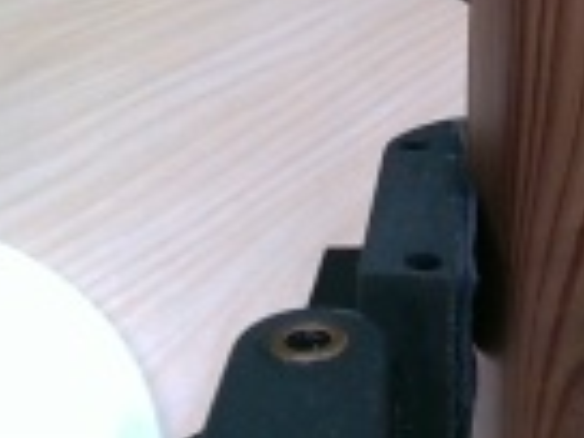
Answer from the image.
depth of pixel (x=6, y=70): 41.3 centimetres
pixel (x=435, y=212) depth estimate: 8.8 centimetres
pixel (x=268, y=259) z-depth: 36.1 centimetres
pixel (x=349, y=422) vs pixel (x=362, y=122) closest: Pixel (x=349, y=422)
pixel (x=113, y=143) camera range: 39.4 centimetres
camera range to pixel (x=547, y=311): 9.2 centimetres
